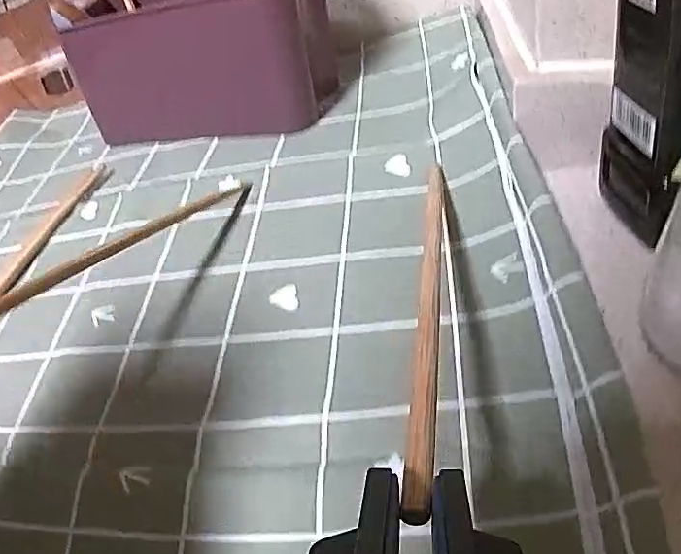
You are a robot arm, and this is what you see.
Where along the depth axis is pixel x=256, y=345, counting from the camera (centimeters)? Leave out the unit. 25
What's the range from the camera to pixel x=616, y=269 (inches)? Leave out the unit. 10
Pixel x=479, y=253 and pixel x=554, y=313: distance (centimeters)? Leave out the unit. 5
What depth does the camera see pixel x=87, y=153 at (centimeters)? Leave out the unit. 44
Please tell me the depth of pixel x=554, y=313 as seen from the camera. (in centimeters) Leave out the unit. 22
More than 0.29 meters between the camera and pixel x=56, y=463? no
